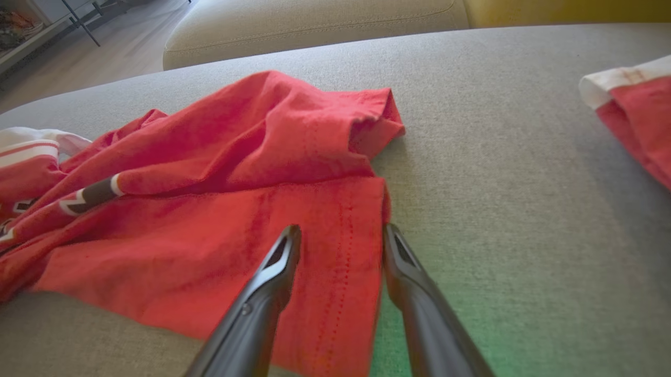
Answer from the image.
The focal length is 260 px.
Operator: Between pixel column 415, row 84 and pixel column 270, row 88, which is at greater depth?
a. pixel column 415, row 84
b. pixel column 270, row 88
Robot: a
Operator: Please compare pixel column 525, row 48 and pixel column 336, row 125 and say which is nearer to the camera.
a. pixel column 336, row 125
b. pixel column 525, row 48
Robot: a
Operator: For the log: distance between pixel column 559, row 241 and pixel column 525, row 48?
a. 17.5 centimeters
b. 11.7 centimeters
Robot: a
